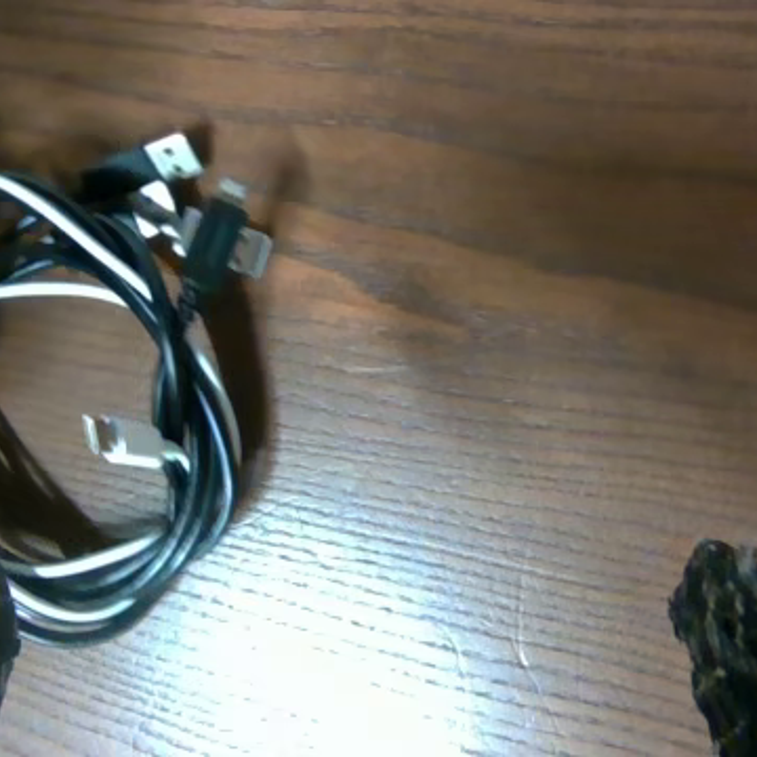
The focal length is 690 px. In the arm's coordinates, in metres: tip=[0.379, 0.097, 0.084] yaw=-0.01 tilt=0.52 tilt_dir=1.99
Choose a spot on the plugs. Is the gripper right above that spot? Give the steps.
Plugs: pixel (213, 221)
Spot straight below the gripper: (410, 518)
Gap right in the image ≈ -0.052 m
Gap up in the image ≈ 0.080 m
Image right, in the arm's axes = (cos(yaw), sin(yaw)) = (cos(-0.01), sin(-0.01)) = (1.000, -0.010)
Image up, in the arm's axes = (-sin(yaw), cos(yaw)) = (0.010, 1.000)
Move = gap right × image right + gap up × image up = -0.052 × (1.000, -0.010) + 0.080 × (0.010, 1.000) = (-0.051, 0.081) m
Target = tip + move = (0.379, 0.097) + (-0.051, 0.081) = (0.328, 0.178) m
Length of the move = √((-0.051)² + 0.081²) = 0.096 m
Lined up (within 0.02 m)? 0.096 ≥ 0.02, so no
